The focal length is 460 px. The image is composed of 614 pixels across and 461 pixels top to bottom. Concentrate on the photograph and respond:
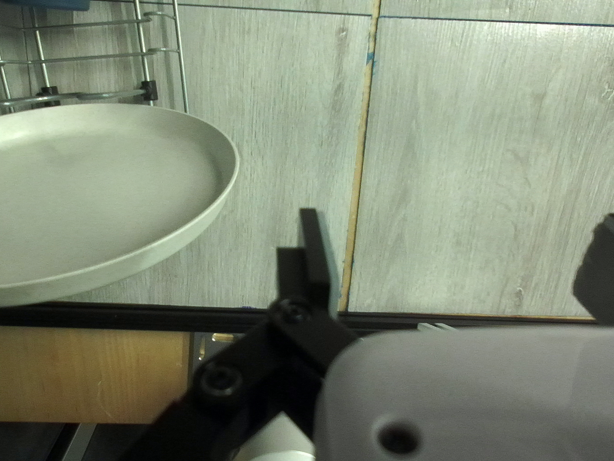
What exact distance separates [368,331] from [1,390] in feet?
1.374

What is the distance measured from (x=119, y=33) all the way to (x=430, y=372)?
414mm

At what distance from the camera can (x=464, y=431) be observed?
0.067 meters

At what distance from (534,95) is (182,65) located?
32.7 cm

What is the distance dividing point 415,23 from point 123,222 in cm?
30.5

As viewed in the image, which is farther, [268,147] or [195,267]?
[195,267]

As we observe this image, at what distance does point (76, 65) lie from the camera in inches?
15.57

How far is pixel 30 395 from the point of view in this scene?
501 mm

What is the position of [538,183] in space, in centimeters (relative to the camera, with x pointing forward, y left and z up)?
(47.9, -22.9, 4.7)

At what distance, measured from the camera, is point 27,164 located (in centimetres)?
35.3

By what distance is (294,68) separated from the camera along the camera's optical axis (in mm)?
419

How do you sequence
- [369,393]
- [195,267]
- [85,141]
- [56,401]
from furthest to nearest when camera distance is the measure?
[56,401]
[195,267]
[85,141]
[369,393]

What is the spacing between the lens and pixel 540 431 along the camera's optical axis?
6.7 centimetres

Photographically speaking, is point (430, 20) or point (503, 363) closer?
point (503, 363)

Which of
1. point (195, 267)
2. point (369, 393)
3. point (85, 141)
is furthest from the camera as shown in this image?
point (195, 267)

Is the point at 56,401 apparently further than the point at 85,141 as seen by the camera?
Yes

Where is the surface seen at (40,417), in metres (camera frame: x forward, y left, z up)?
(0.512, 0.311, -0.219)

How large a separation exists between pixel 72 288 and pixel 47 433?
62.9 cm

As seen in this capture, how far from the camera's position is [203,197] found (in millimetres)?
321

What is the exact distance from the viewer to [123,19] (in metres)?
0.384

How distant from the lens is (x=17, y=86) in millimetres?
395

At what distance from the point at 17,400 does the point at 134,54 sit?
408 mm

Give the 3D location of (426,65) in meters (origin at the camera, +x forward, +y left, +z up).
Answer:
(0.430, -0.108, 0.150)
